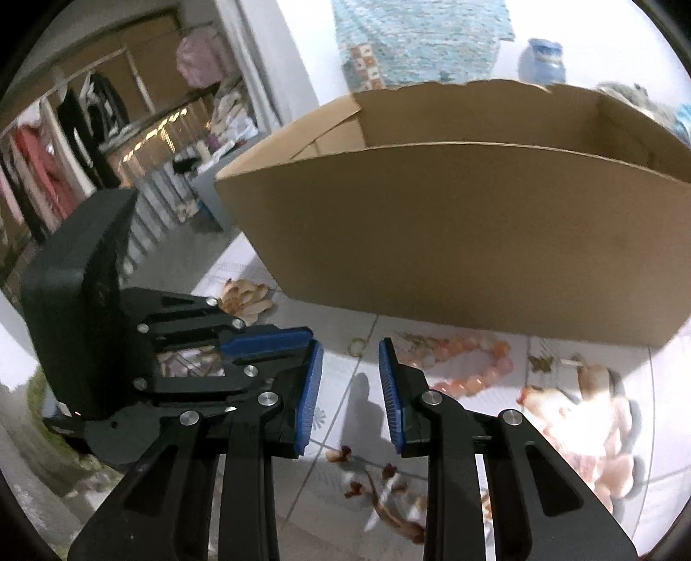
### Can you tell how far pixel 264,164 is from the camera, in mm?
153 millimeters

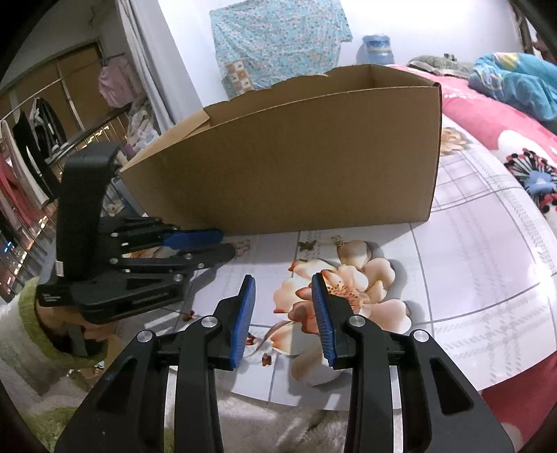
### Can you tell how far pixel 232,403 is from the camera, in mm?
100 millimeters

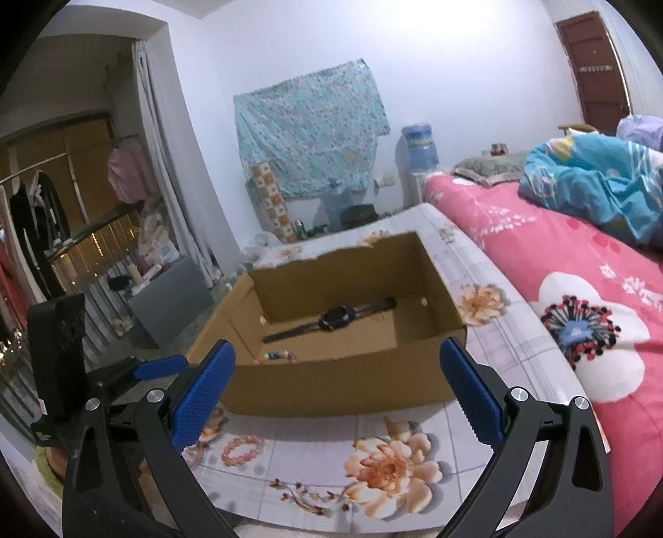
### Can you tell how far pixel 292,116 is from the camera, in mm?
1828 millimeters

